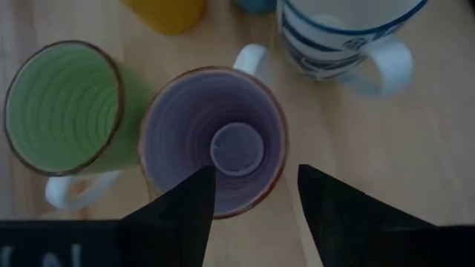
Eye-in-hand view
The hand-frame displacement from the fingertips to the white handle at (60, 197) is 13 cm to the left, 4 cm down and 4 cm forward.
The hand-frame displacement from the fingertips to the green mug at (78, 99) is 14 cm to the left, 2 cm up and 9 cm forward.
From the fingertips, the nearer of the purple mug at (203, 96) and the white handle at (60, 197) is the purple mug.
